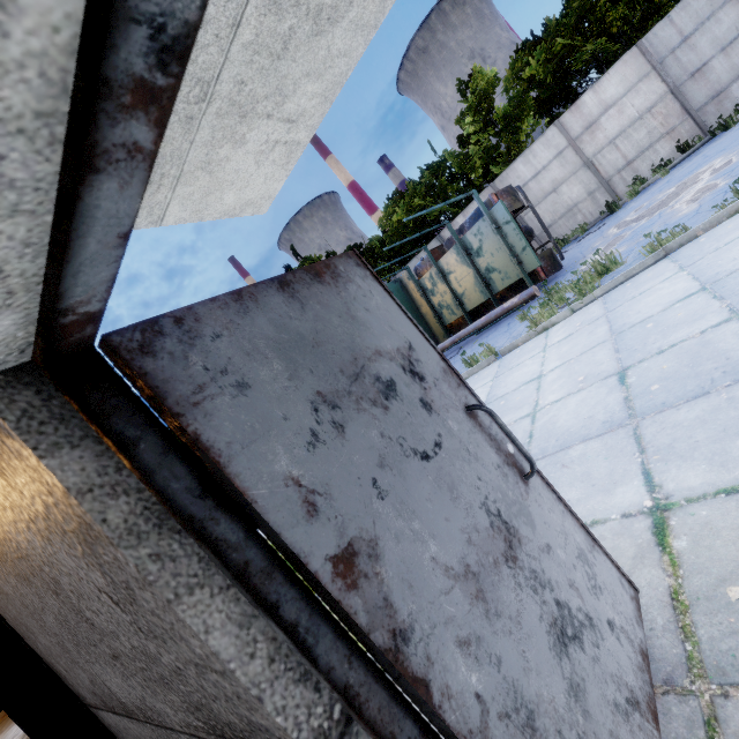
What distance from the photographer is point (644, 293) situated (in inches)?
200

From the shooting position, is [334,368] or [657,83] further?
[657,83]

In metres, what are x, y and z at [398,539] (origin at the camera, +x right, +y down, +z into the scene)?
(0.08, 0.48, 1.04)

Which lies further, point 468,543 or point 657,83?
point 657,83

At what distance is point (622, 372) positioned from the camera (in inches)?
150

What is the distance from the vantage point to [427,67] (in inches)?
3031

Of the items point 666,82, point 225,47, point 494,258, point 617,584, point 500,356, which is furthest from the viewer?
point 666,82

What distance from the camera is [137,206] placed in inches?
22.5

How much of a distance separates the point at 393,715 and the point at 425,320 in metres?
14.5

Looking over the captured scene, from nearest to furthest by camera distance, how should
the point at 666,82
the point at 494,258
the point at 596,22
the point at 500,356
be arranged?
the point at 500,356 < the point at 494,258 < the point at 666,82 < the point at 596,22

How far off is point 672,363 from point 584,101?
1377cm

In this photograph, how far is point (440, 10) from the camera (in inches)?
2813

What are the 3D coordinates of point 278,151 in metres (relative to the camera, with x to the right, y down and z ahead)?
(-0.45, -1.08, 1.83)

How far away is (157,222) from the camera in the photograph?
5.37 ft

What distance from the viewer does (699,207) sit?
21.5 feet

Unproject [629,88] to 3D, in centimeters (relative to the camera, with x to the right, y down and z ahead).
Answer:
(846, -914, 1201)

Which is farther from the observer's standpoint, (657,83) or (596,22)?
(596,22)

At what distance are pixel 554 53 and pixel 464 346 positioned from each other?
1351cm

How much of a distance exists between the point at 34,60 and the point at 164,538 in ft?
2.48

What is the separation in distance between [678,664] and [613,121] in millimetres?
16141

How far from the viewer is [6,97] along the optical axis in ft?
1.22

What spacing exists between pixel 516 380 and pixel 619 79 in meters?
12.9

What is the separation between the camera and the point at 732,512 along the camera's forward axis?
193 cm
